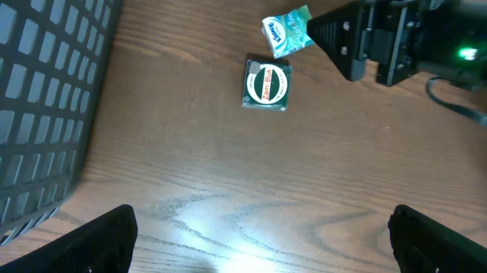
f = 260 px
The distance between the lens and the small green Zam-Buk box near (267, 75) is 14 in.
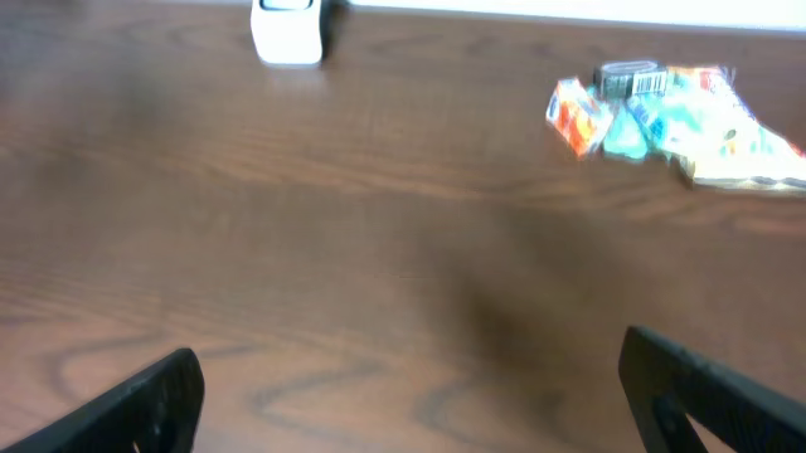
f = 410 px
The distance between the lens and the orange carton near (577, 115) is 17 in.
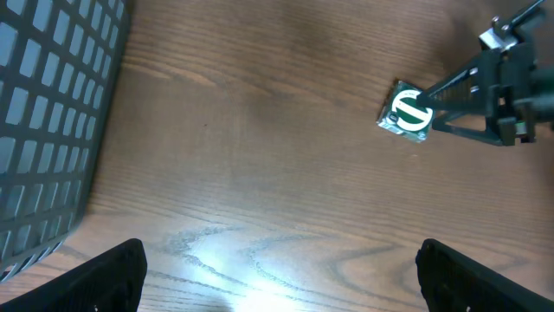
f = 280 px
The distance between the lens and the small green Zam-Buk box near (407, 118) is 15 in.
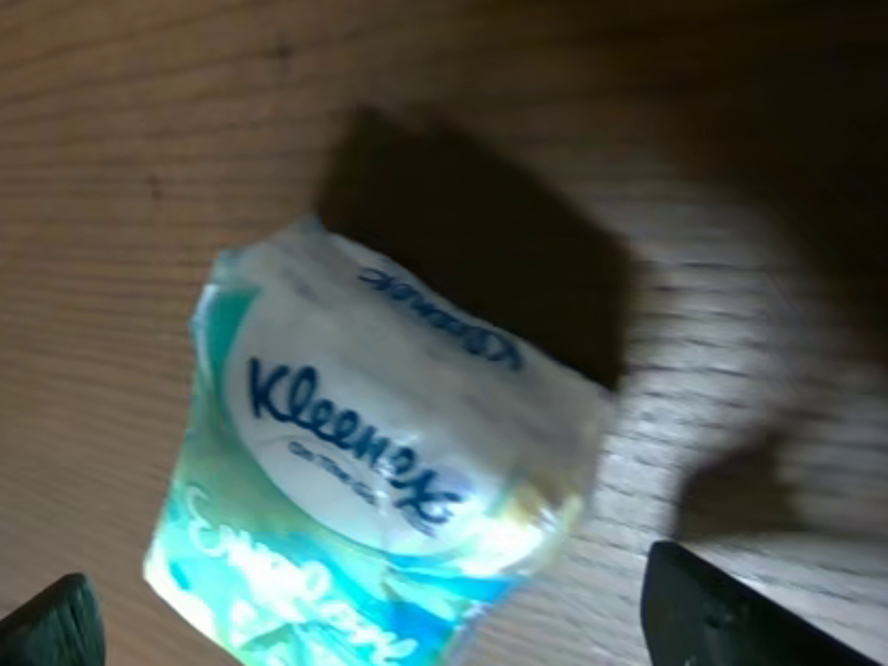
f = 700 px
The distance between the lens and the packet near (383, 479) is 3 in.
